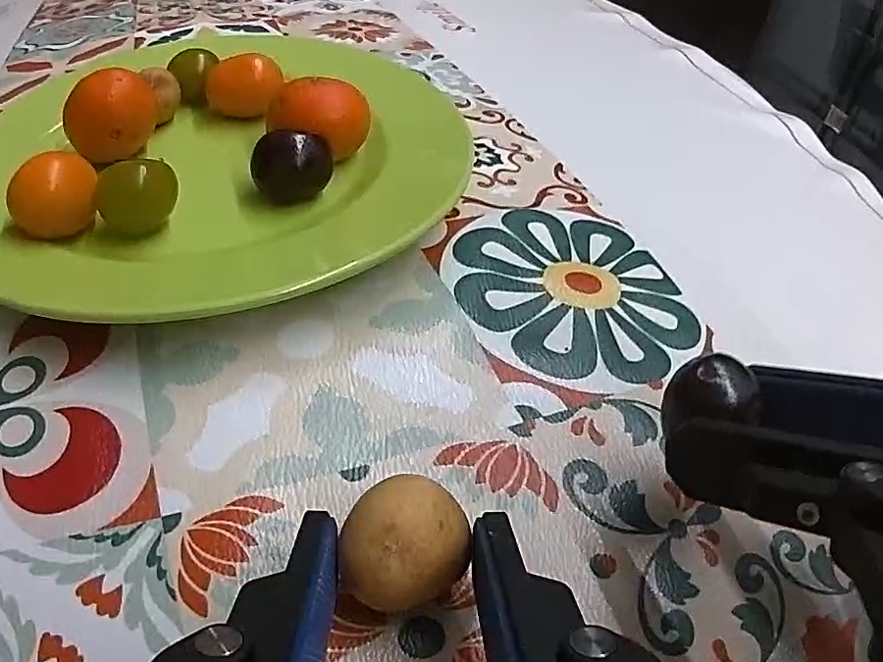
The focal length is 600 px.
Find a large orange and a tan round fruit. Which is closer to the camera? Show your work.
Large orange: pixel (108, 110), depth ≈ 19.5 cm
Tan round fruit: pixel (402, 534), depth ≈ 11.0 cm
Depths: 11.0 < 19.5
Answer: tan round fruit
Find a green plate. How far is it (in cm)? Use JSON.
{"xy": [228, 251], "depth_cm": 18.2}
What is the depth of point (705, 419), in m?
0.12
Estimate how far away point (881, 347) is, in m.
0.22
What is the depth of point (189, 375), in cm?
16.2
